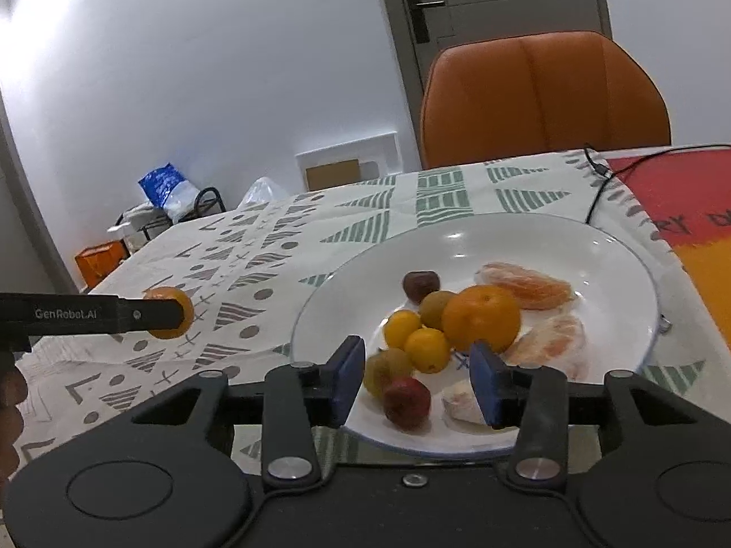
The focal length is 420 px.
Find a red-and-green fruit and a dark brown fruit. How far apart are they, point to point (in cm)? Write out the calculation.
Red-and-green fruit: pixel (406, 401), depth ≈ 18.2 cm
Dark brown fruit: pixel (421, 285), depth ≈ 28.0 cm
Gap in the image plane ≈ 4.5 cm
Depth gap = 28.0 - 18.2 = 9.8 cm
Distance = √(gap in the image plane² + depth gap²) = √(4.5² + 9.8²) = 10.8 cm
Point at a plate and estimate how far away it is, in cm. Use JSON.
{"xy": [601, 246], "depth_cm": 24.9}
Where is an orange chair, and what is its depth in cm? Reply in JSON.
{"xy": [545, 99], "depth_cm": 74.9}
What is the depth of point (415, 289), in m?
0.281
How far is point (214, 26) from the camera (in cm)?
153.8
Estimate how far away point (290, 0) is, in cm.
148.1
